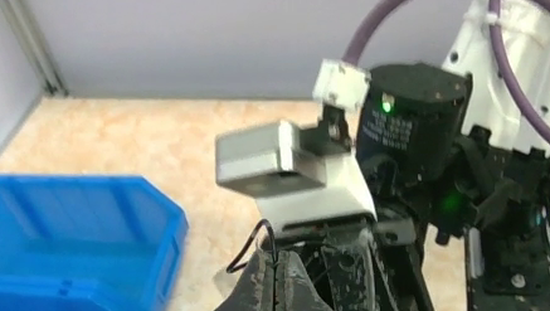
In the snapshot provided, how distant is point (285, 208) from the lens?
26.9 centimetres

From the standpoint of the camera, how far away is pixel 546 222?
62.3 centimetres

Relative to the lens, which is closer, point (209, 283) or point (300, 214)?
point (300, 214)

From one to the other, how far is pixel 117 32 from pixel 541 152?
2.308ft

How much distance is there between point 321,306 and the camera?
101mm

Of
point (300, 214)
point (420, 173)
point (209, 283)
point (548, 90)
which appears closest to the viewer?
point (300, 214)

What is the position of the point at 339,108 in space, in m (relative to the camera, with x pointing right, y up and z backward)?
(0.029, 0.020, -0.245)

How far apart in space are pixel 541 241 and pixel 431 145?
0.372 metres

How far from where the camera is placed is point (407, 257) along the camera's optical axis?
26.7 cm

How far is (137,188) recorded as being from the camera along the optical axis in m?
0.620

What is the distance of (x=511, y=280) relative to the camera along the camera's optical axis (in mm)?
570

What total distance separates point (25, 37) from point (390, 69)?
82.3 cm

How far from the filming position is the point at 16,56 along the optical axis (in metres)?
0.953

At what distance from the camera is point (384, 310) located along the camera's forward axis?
0.254 m

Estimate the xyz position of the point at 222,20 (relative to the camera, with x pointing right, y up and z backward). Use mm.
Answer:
(-84, 213, -882)

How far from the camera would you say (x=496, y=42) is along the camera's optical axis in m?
0.359

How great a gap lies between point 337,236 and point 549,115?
312 mm

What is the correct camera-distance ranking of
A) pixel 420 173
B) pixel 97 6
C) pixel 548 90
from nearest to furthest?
pixel 420 173 → pixel 548 90 → pixel 97 6

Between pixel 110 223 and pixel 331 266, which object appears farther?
pixel 110 223

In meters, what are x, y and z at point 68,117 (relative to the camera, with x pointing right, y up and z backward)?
(-0.348, 0.063, -0.922)

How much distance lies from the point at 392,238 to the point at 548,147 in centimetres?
32.1

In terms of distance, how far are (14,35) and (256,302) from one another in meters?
0.982
